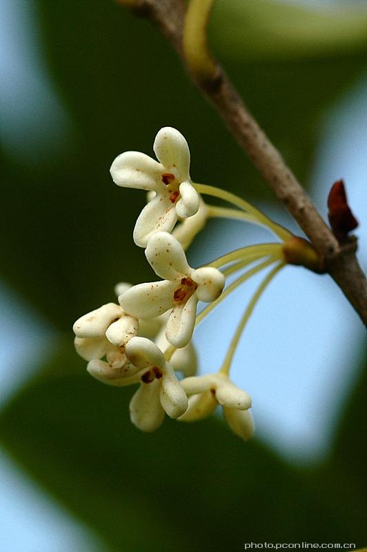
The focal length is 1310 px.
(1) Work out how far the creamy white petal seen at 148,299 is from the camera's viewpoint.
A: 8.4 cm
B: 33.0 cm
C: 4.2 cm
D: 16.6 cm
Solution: A
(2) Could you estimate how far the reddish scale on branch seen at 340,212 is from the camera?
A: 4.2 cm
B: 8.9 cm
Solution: B
